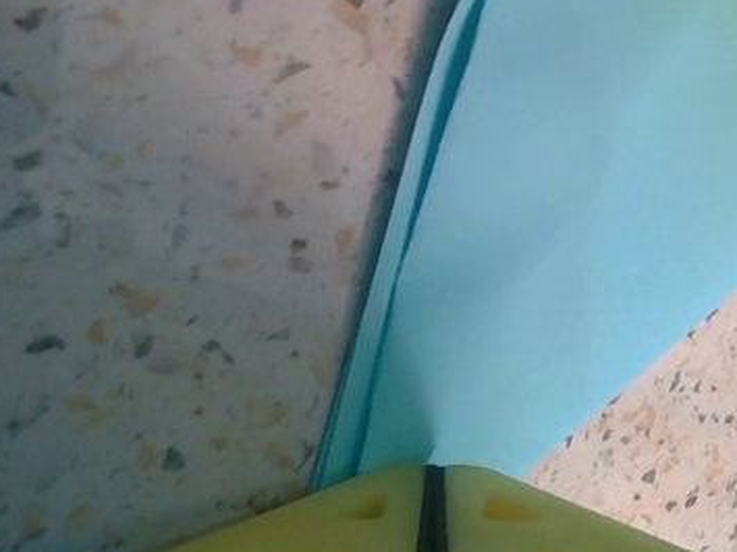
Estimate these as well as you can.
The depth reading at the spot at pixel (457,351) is 94 mm.
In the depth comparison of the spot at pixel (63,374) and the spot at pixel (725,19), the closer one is the spot at pixel (63,374).
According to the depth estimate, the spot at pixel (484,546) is 72 mm from the camera.
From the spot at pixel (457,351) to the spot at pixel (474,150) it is 23 mm.
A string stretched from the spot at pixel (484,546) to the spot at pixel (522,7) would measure 56 mm.
